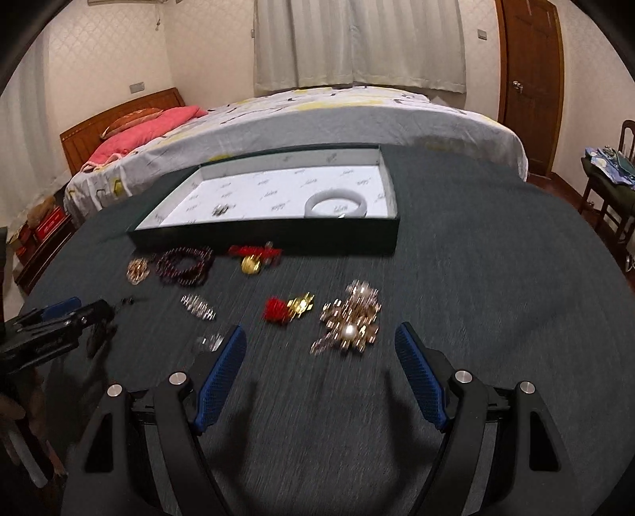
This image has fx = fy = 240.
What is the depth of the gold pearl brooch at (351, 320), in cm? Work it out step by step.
Physical size ~ 4.0 cm
Opposite edges: (321, 312), (378, 329)
Size in the image = sqrt((378 - 321)**2 + (329 - 312)**2) = 59 px
Depth = focal length * physical size / size in the image = 240 * 4.0 / 59 = 16.3 cm
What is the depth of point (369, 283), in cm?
18.9
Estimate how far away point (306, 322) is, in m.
0.169
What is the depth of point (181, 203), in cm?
34.8
